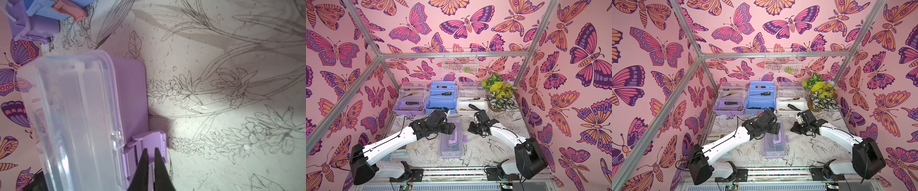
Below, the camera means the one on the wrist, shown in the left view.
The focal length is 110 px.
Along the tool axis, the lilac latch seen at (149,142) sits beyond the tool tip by 4 centimeters.
